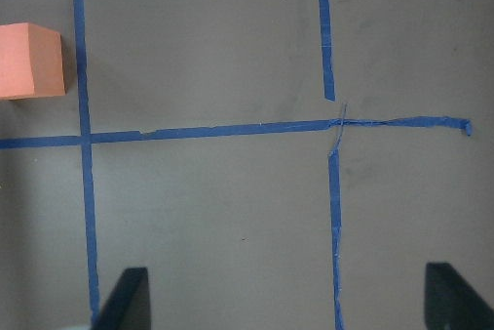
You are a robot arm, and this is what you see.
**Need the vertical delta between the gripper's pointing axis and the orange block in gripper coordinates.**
0.079 metres up.

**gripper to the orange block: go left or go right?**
Left.

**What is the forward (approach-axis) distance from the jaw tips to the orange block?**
About 0.237 metres.

